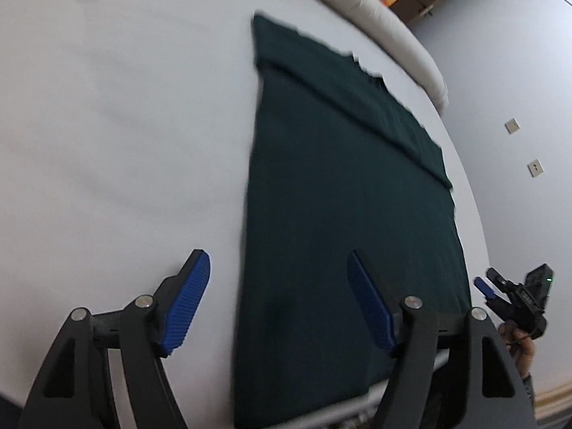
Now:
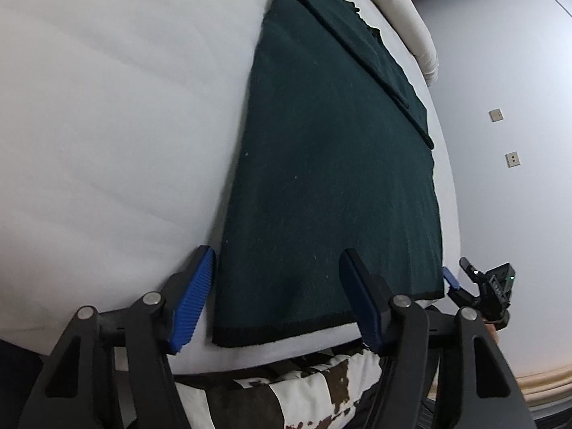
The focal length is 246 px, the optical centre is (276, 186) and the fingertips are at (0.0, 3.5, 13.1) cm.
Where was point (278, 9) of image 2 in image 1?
[271, 95]
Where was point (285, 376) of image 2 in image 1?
out of view
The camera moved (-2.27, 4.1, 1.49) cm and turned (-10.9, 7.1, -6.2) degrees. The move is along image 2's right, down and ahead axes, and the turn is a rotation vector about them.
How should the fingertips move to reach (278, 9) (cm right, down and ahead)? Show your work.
Match in image 1: (271, 95)
Lens distortion: too large to triangulate
Depth by eye ≈ 19.0 cm
Right of the camera ≈ 0.2 cm
Down from the camera ≈ -16.9 cm
From the fingertips = (right, down, depth) - fingertips = (0.2, -16.9, 19.0) - (0.0, 3.5, 13.1) = (0.2, -20.4, 5.9) cm
Would closing now pinch that exact spot? no
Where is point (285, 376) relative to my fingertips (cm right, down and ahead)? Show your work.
Match in image 1: out of view, so can't triangulate
Depth by eye ≈ 21.8 cm
Right of the camera ≈ 1.0 cm
Down from the camera ≈ 21.7 cm
From the fingertips = (right, down, depth) - fingertips = (1.0, 21.7, 21.8) - (0.0, 3.5, 13.1) = (1.0, 18.2, 8.7) cm
Would closing now pinch that exact spot? no
